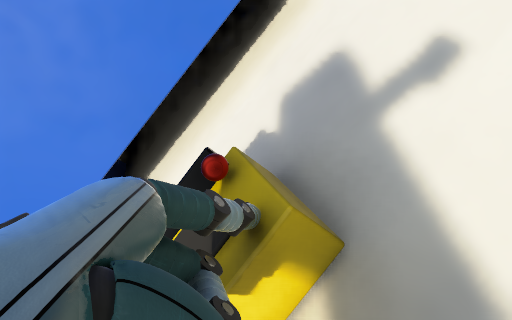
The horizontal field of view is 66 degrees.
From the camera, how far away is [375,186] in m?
0.194

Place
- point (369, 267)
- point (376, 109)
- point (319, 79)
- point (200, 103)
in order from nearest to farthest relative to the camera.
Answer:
point (369, 267) < point (376, 109) < point (319, 79) < point (200, 103)

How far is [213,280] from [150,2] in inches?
12.50

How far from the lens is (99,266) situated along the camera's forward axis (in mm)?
81

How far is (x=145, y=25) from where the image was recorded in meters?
0.385

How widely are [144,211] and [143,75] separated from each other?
0.326 metres

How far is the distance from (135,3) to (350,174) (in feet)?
0.915

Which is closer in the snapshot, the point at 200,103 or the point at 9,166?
the point at 9,166

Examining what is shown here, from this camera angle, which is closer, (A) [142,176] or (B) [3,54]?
(B) [3,54]

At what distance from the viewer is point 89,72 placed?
0.389 meters

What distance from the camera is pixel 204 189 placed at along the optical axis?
9.71 inches

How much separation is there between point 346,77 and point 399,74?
0.164 ft

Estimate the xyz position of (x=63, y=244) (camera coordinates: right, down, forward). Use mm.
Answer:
(-36, 16, 74)

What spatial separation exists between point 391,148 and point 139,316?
160 mm

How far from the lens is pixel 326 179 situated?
0.745 ft

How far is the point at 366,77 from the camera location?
255 millimetres

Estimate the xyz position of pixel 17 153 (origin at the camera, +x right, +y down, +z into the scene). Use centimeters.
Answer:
(-24.1, -0.7, 40.1)

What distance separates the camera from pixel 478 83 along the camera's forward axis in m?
0.180

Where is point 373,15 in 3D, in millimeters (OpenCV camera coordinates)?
(88, -108, 296)

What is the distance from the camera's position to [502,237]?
0.439ft

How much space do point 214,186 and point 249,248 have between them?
0.076 m

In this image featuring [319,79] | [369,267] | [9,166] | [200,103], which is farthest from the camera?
[200,103]
